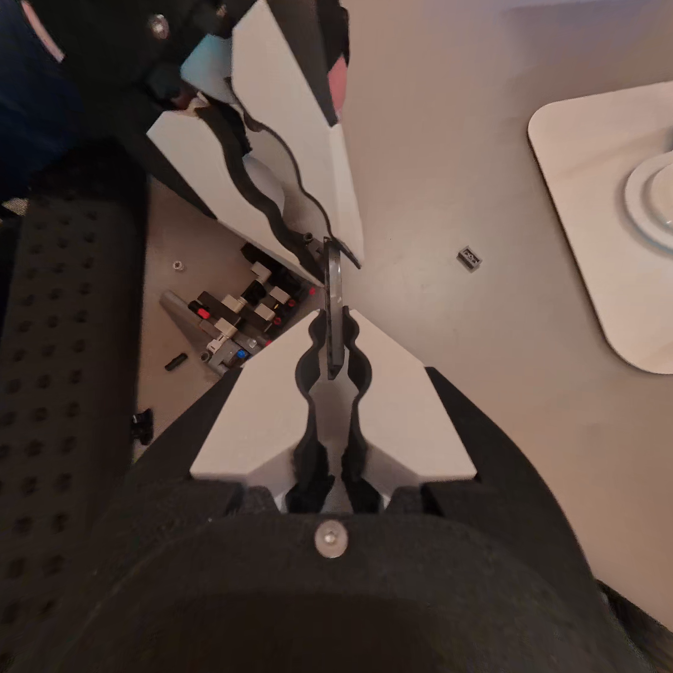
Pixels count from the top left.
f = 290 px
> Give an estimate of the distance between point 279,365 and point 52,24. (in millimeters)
Looks like 142 millimetres.
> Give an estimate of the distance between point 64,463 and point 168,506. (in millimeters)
Looks like 187 millimetres.
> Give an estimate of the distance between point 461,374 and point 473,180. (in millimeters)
Looks like 158 millimetres.
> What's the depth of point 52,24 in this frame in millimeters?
Estimated at 100 millimetres.
